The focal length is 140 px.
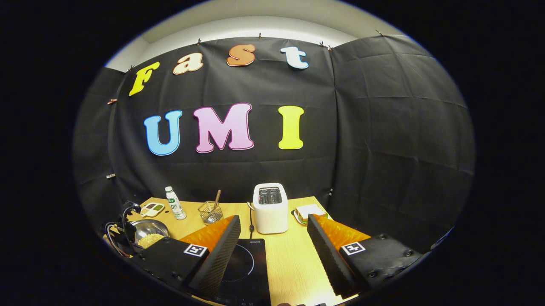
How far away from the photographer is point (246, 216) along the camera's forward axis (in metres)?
0.608

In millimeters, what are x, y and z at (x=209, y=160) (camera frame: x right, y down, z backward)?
(-410, 25, -820)

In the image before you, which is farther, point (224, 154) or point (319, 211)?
point (224, 154)

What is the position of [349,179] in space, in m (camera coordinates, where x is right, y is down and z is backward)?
(0.574, 0.192, -0.895)

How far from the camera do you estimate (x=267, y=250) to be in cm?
37.3

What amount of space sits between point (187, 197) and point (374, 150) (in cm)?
135.0

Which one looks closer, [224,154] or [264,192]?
[264,192]

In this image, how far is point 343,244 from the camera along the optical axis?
0.231 feet

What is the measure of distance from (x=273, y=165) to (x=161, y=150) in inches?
32.18

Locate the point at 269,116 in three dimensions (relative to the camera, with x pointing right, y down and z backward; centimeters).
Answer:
(-2.3, -30.2, -86.0)

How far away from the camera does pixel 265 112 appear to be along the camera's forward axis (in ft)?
2.793

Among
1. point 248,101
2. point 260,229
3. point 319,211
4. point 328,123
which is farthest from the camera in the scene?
point 328,123

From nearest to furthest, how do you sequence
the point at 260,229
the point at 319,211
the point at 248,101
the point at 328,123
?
the point at 260,229 → the point at 319,211 → the point at 248,101 → the point at 328,123

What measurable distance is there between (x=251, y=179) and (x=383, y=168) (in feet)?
2.860

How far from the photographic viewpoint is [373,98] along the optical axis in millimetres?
650

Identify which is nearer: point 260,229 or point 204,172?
point 260,229

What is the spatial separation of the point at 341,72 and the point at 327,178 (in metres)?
1.052

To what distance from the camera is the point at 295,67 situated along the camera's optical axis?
0.840 m

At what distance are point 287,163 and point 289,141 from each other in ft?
0.567

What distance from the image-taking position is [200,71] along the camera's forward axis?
693 mm

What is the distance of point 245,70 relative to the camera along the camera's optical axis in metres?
0.770

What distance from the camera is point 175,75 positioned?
637 millimetres

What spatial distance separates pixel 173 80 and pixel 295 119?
1.000 meters
